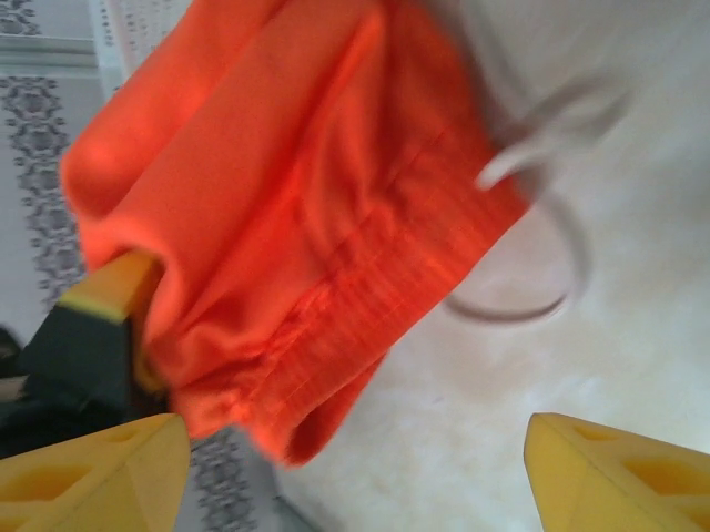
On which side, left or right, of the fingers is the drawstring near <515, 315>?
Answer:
Right
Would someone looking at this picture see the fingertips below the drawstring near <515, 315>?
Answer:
Yes
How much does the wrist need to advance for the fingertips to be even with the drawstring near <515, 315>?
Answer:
9.1 cm
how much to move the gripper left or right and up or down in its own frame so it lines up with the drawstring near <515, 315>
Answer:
Right: 6.8 cm / down: 2.6 cm
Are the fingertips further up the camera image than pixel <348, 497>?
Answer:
Yes
